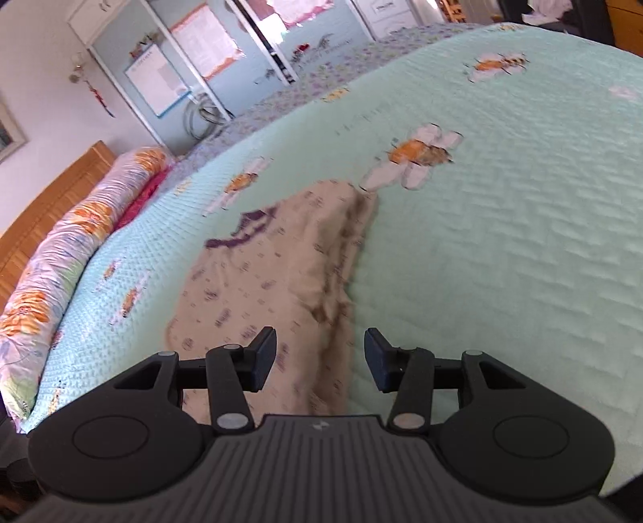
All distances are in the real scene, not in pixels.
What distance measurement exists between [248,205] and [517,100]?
0.440m

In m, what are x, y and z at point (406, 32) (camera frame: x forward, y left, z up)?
(1.072, -0.395, 1.096)

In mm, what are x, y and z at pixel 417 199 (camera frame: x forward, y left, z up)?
(268, -89, 60)

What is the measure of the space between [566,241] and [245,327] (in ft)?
0.843

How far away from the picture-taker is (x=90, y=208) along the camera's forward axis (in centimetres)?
101.5

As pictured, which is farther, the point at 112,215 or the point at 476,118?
the point at 112,215

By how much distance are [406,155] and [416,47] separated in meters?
0.788

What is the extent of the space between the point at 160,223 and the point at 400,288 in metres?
0.777

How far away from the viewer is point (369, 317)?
210 mm

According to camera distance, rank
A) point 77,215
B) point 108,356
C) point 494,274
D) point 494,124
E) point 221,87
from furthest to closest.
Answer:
point 221,87, point 77,215, point 108,356, point 494,124, point 494,274

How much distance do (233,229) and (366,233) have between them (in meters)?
0.246

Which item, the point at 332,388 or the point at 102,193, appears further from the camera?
the point at 102,193

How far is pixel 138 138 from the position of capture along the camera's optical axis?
2.114 meters

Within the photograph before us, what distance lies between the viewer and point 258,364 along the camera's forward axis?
0.330 feet

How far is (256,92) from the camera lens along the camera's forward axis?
2162 mm

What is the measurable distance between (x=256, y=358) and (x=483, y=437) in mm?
77

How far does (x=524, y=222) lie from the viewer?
18.7cm

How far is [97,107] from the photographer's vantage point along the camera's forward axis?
65.34 inches

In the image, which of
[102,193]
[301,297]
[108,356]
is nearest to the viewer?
[301,297]

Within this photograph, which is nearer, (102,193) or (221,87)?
(102,193)

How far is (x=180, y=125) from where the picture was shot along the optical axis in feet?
7.497

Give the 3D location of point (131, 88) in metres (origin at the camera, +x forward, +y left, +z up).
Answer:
(1.951, 1.729, 1.579)

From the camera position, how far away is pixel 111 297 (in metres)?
0.612
